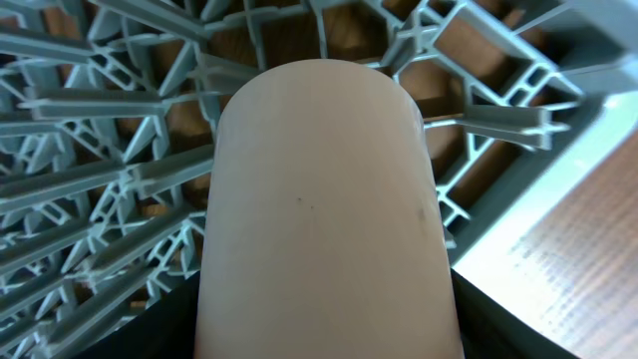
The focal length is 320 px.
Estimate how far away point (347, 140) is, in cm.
7.8
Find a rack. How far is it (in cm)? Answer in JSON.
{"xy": [100, 150], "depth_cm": 21.0}
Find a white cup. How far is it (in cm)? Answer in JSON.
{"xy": [319, 199], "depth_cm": 7.1}
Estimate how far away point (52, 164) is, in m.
0.223
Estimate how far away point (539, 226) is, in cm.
19.5
